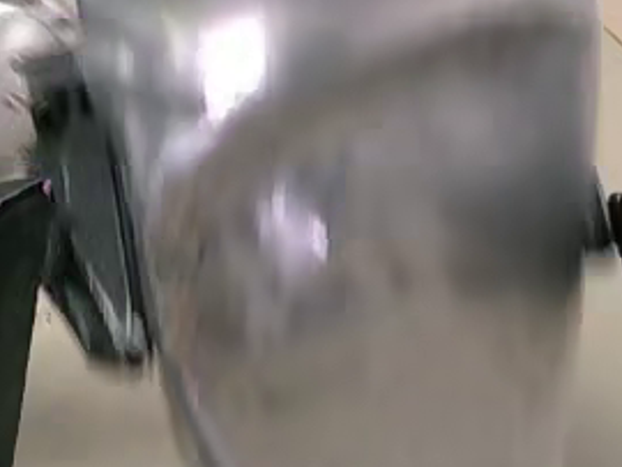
Operator: What depth would a depth sensor at the camera report for the surface at 323,235? (Unit: cm) Format: JSON
Robot: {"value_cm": 8.9}
Operator: The surface at 199,123 — depth? (Unit: cm) Format: JSON
Robot: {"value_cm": 8.3}
Operator: Let me check the distance from the surface at 385,26 to the surface at 395,136. (Unit: cm) Format: JSON
Robot: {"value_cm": 1.1}
Operator: Give me the direct distance from the surface at 180,31 to the surface at 199,123. (Unit: cm) Format: JSON
Robot: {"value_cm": 0.9}
Operator: Along the viewing direction, how far away is the surface at 252,24? (Unit: cm) Format: JSON
Robot: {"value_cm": 7.7}
